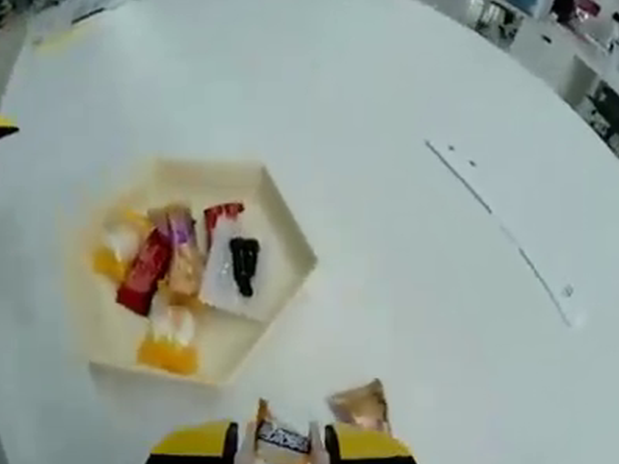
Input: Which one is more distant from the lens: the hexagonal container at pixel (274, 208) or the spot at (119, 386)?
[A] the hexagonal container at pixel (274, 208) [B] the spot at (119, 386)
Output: A
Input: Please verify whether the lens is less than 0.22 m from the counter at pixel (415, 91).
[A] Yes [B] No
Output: B
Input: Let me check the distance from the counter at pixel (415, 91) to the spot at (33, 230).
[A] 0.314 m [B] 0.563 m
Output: B
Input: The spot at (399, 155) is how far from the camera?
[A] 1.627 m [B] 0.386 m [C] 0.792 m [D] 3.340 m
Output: B
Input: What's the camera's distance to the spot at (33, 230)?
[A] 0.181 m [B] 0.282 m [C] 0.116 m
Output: B
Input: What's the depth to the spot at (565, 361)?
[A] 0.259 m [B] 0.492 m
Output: A
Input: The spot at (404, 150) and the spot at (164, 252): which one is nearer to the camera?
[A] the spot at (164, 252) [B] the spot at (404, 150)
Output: A
